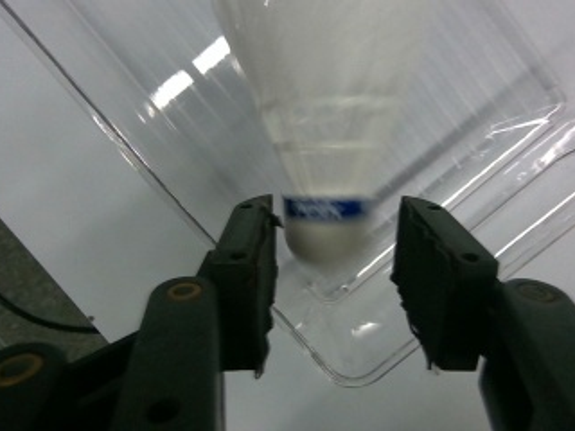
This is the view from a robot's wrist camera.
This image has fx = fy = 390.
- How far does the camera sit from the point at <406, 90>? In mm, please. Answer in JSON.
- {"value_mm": 179}
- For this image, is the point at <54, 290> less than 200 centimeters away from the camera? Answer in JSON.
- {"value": true}
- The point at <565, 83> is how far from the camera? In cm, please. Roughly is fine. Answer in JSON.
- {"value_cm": 18}
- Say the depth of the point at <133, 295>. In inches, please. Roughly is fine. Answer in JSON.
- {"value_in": 8}
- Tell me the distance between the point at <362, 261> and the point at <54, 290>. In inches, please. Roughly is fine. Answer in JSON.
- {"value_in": 32}
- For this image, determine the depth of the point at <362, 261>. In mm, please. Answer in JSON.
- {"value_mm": 188}
